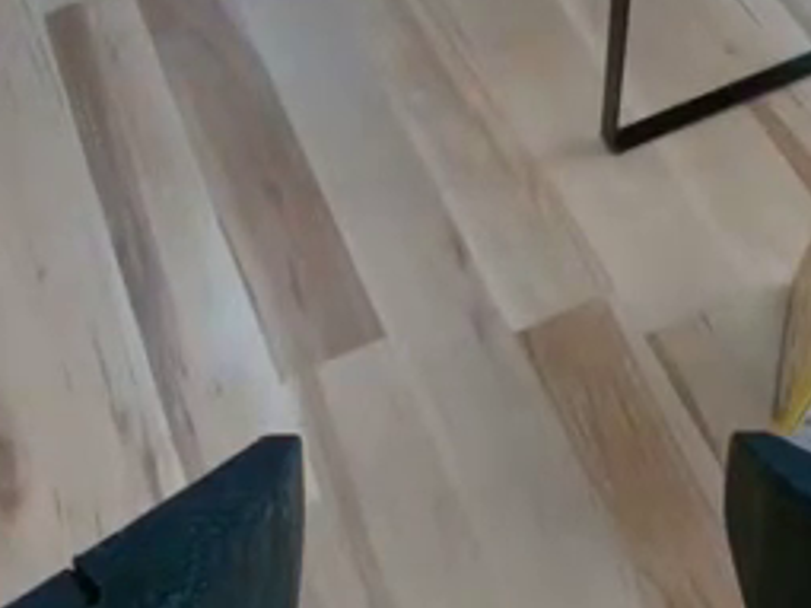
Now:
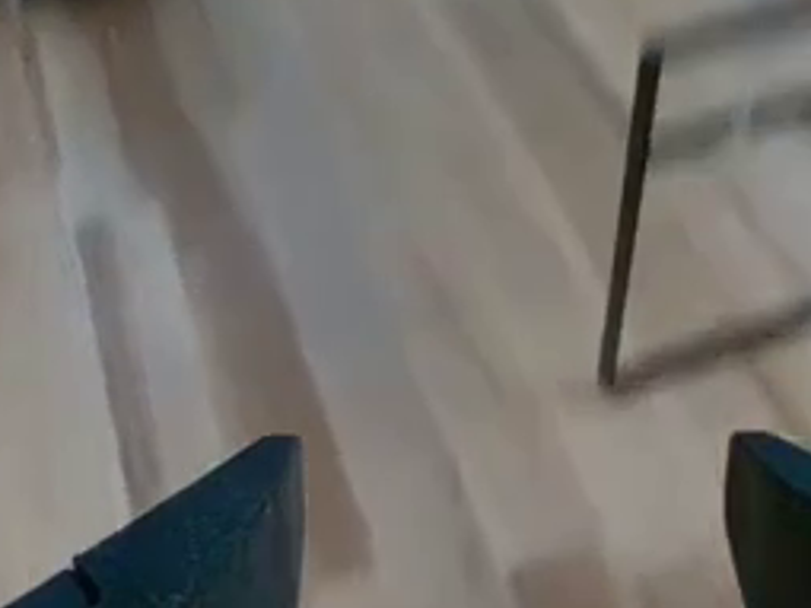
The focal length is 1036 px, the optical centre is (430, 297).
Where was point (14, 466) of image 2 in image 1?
[7, 262]
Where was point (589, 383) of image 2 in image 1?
[592, 141]
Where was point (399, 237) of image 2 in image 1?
[385, 3]
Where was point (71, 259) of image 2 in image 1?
[43, 50]
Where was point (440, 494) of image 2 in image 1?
[443, 261]
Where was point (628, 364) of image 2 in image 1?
[630, 119]
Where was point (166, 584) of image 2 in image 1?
on the gripper
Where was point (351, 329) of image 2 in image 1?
[341, 102]
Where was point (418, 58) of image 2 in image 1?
out of view
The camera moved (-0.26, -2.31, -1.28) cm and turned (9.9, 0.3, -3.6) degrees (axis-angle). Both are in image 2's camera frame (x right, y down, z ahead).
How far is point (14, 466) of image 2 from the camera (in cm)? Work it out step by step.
Same point in image 1: (7, 262)
Lens distortion: small
With the camera's turn undone = (7, 262) rotated by (-9.9, -0.3, 3.6) degrees = (-5, 415)
Parallax in y = 415 − 466 = -51 px
Pixels from centre = 415 − 297 = 118 px
Depth = (focal length × move down − pixels from centre × move ahead) / parallax = (1036 × (-2.31) − 118 × (-1.28)) / (-51) = (-2393.16 − (-151.04)) / (-51) = -2242.12 / (-51) = 44.0 cm
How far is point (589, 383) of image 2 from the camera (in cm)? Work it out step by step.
Same point in image 1: (592, 141)
Lens distortion: small
With the camera's turn undone = (592, 141) rotated by (-9.9, -0.3, 3.6) degrees = (589, 331)
Parallax in y = 331 − 383 = -52 px
Pixels from centre = 331 − 297 = 34 px
Depth = (focal length × move down − pixels from centre × move ahead) / parallax = (1036 × (-2.31) − 34 × (-1.28)) / (-52) = (-2393.16 − (-43.52)) / (-52) = -2349.64 / (-52) = 45.2 cm
